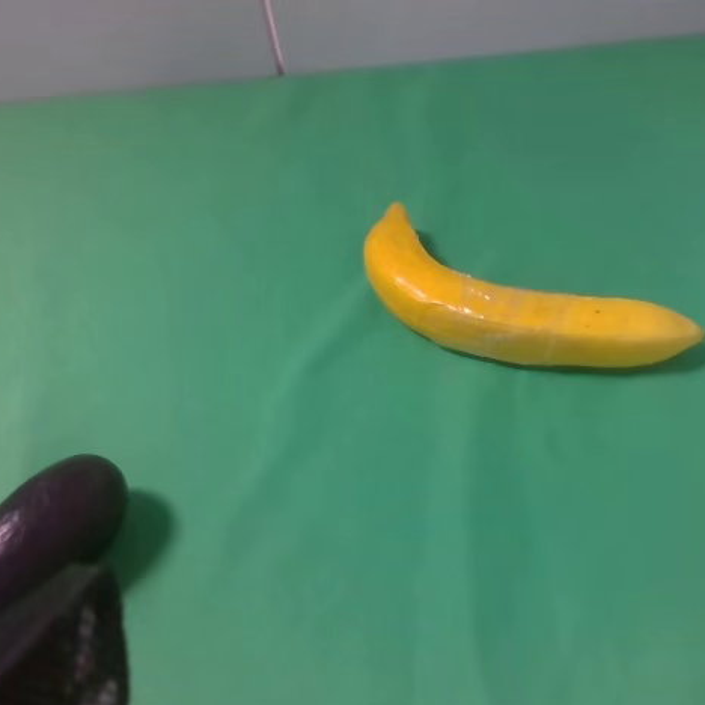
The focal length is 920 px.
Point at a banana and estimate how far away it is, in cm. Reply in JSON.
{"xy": [476, 317], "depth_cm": 44.6}
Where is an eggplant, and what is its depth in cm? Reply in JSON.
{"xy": [62, 518], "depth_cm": 36.5}
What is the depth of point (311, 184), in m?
0.562
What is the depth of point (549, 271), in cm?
50.7
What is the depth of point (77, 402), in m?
0.455
